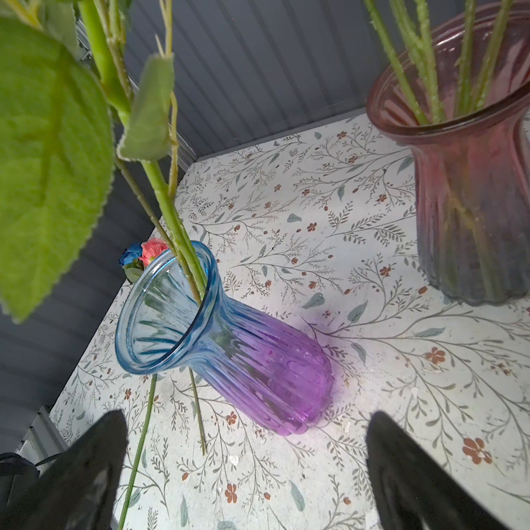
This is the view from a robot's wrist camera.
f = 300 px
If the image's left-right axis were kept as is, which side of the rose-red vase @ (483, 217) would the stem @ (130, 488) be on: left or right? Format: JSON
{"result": "left"}
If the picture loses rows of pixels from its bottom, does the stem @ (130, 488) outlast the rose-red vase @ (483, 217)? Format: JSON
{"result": "no"}
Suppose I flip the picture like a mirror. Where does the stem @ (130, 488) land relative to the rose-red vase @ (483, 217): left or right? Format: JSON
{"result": "right"}
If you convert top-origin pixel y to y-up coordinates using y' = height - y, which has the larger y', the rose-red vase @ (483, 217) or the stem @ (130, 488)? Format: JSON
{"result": "the rose-red vase"}
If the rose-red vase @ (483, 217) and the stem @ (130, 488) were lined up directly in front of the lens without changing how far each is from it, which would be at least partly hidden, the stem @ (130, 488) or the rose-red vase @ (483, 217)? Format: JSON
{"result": "the stem"}
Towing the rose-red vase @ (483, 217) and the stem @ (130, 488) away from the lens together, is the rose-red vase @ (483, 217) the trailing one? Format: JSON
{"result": "yes"}
